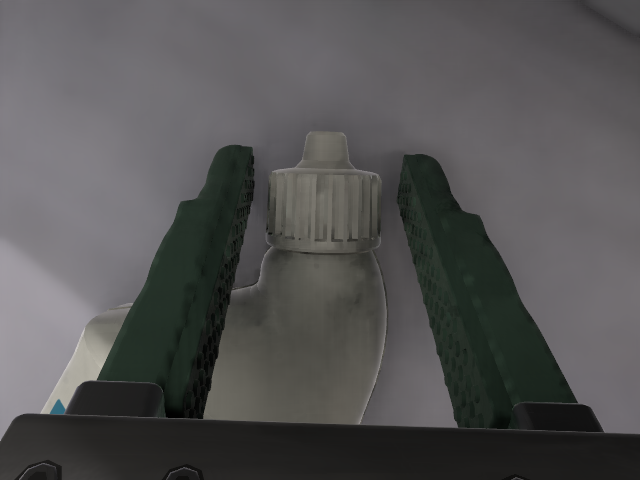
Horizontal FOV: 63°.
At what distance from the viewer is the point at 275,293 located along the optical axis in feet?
0.468

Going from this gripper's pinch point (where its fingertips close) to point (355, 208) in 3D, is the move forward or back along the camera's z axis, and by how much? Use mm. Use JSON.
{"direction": "back", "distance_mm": 30}

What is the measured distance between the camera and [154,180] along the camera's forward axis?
0.218m

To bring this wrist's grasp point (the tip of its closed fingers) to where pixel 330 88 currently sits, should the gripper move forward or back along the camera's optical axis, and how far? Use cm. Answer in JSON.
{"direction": "forward", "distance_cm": 2.9}

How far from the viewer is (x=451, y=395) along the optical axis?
0.101 m

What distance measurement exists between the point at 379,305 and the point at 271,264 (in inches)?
1.27

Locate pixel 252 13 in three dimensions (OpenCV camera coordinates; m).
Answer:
(-0.026, -0.087, 0.199)

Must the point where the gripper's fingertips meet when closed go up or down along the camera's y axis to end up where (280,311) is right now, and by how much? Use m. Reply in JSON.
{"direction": "down", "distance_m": 0.041}

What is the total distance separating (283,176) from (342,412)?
2.64 inches

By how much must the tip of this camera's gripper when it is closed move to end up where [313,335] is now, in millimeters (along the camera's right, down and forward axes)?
(-4, 47, -28)

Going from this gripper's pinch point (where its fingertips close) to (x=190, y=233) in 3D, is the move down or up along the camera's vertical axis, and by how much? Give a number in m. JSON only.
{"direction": "down", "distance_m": 0.020}

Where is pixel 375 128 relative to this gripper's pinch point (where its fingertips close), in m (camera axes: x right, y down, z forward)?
(0.019, -0.021, 0.027)

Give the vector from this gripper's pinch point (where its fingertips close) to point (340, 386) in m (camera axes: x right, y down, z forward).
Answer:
(0.003, 0.061, -0.026)

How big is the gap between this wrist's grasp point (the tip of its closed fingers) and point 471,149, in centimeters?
5.8

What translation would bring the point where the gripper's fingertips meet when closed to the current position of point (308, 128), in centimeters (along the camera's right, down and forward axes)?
(-0.7, -2.2, 3.3)

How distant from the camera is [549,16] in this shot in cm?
17.6

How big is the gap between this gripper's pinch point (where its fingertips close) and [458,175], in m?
0.054

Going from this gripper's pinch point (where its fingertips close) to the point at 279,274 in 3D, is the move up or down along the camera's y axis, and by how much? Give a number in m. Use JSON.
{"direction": "down", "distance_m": 0.031}

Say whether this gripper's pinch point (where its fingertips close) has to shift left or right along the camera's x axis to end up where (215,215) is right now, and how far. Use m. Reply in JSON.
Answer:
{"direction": "left", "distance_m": 0.027}

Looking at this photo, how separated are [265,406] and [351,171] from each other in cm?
6.9
